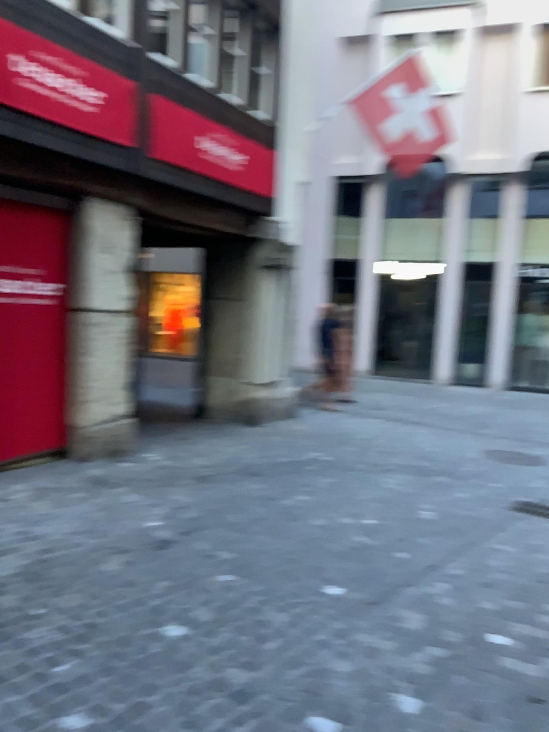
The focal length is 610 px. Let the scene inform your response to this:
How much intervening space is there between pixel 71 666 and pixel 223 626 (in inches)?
26.5

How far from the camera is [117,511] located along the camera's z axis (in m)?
4.11

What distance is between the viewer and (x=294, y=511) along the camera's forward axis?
14.8ft

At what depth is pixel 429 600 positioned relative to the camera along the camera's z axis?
126 inches

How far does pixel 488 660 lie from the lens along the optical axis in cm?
263

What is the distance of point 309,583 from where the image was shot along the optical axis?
10.8ft

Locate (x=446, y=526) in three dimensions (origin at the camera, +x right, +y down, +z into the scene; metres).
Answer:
(1.27, 1.24, 4.51)

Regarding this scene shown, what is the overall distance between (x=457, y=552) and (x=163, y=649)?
224 cm

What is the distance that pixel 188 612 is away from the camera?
2812 mm

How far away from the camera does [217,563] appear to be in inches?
134

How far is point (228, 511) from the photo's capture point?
172 inches

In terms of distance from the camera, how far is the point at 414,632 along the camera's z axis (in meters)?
2.84

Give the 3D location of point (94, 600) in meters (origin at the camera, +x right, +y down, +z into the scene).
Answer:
(-0.83, 1.12, 2.84)

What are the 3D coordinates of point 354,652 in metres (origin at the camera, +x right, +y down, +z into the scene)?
(0.35, 1.25, 2.61)
